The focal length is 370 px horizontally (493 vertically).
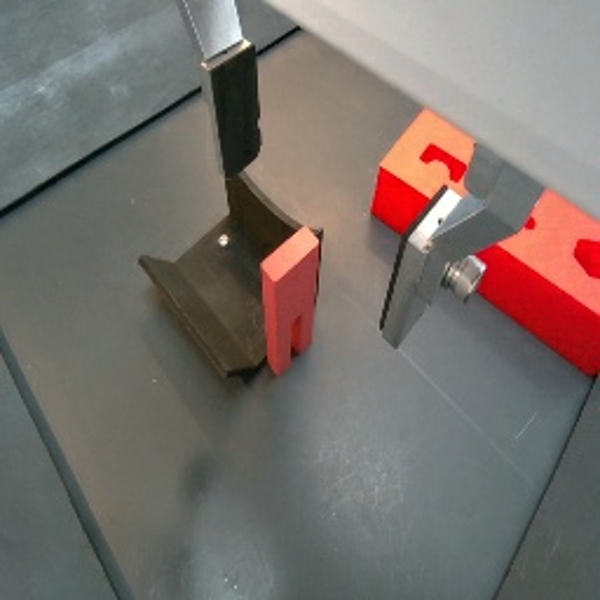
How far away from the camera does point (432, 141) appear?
0.370 m

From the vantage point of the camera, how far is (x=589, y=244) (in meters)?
0.319

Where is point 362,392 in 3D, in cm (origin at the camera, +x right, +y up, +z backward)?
(5.8, -5.8, -30.5)

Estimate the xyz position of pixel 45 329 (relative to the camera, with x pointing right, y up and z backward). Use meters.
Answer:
(-0.224, -0.020, -0.328)

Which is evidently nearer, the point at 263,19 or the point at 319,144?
the point at 319,144

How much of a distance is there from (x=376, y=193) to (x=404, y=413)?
0.560ft

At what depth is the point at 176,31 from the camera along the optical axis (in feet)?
1.533

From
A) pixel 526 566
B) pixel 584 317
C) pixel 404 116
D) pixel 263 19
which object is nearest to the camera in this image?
pixel 526 566

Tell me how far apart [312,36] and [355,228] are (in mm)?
298

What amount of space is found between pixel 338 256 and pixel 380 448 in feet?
0.484

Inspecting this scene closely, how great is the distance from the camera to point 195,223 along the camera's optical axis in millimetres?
384

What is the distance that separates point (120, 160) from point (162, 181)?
0.202 ft

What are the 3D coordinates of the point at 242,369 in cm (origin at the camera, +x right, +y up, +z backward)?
(-4.0, -4.1, -29.1)

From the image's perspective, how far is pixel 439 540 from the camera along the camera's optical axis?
25.8cm

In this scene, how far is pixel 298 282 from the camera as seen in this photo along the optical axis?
0.252 meters

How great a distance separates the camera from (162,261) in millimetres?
339

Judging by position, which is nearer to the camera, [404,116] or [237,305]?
[237,305]

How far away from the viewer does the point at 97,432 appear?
0.288 m

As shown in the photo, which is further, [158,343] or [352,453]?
[158,343]

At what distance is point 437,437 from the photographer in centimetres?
29.0

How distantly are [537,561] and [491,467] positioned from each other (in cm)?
5.3

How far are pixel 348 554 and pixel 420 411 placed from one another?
103mm

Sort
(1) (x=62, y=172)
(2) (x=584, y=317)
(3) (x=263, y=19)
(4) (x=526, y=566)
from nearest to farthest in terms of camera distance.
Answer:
1. (4) (x=526, y=566)
2. (2) (x=584, y=317)
3. (1) (x=62, y=172)
4. (3) (x=263, y=19)
